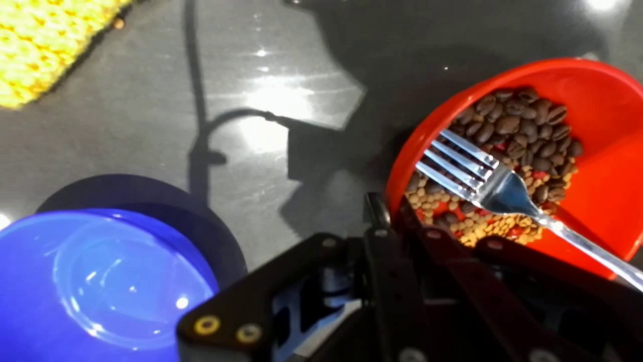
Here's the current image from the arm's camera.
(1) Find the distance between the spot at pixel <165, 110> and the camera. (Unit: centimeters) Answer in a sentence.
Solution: The range from the camera to the spot at pixel <165, 110> is 20.5 cm.
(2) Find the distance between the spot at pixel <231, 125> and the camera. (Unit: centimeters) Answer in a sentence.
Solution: The range from the camera to the spot at pixel <231, 125> is 20.8 cm.
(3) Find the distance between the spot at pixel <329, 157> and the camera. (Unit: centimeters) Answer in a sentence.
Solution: The range from the camera to the spot at pixel <329, 157> is 21.4 cm.
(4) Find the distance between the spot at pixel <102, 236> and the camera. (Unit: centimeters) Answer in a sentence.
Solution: The range from the camera to the spot at pixel <102, 236> is 22.6 cm.
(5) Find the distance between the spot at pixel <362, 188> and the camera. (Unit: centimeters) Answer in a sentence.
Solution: The range from the camera to the spot at pixel <362, 188> is 22.0 cm.
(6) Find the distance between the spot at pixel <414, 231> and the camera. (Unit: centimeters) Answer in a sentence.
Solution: The range from the camera to the spot at pixel <414, 231> is 13.4 cm.
